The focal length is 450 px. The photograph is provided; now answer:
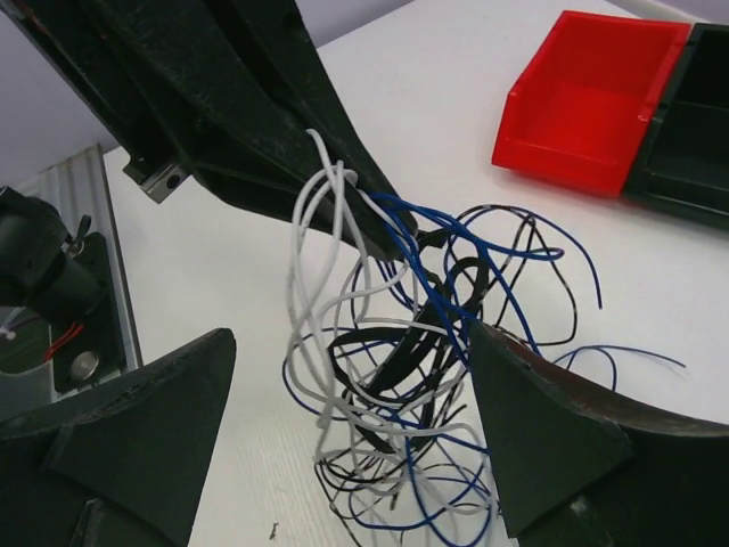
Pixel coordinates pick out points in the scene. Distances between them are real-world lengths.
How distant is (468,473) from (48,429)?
1.006 feet

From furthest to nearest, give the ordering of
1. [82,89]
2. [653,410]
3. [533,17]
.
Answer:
[533,17]
[82,89]
[653,410]

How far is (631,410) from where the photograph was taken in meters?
0.08

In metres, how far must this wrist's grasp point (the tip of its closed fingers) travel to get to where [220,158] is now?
0.08

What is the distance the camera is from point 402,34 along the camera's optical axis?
64.4 centimetres

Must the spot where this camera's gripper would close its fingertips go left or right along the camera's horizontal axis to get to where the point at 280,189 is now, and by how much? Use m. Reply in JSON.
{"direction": "left", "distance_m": 0.027}

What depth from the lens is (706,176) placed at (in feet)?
1.35

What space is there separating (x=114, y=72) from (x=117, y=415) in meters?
0.10

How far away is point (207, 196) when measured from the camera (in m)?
0.54

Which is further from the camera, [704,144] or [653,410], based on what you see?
[704,144]

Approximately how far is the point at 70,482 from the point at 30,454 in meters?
0.01

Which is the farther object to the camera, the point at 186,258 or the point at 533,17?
the point at 533,17

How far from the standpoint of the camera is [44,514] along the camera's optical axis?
6.3 cm

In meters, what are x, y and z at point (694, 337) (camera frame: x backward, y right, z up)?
(-0.341, 0.251, -0.047)

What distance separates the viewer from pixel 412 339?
0.549ft

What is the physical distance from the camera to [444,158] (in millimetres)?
494

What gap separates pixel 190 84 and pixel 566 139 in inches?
17.53

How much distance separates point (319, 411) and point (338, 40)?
554 mm

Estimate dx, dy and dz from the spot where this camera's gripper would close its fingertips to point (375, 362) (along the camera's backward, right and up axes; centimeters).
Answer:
(-22.7, 1.2, -5.3)

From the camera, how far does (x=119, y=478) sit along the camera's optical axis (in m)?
0.08

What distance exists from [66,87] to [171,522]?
68.8 centimetres

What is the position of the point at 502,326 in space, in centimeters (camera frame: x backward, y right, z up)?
(-37.8, 11.4, -4.2)

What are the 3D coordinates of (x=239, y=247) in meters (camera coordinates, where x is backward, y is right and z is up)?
(-0.484, -0.136, 0.031)

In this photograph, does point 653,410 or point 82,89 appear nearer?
point 653,410

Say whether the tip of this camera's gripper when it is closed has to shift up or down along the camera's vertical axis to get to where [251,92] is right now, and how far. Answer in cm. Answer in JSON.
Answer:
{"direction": "up", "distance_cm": 7.2}

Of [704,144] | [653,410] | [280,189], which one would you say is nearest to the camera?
[653,410]

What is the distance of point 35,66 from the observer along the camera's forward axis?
22.28 inches
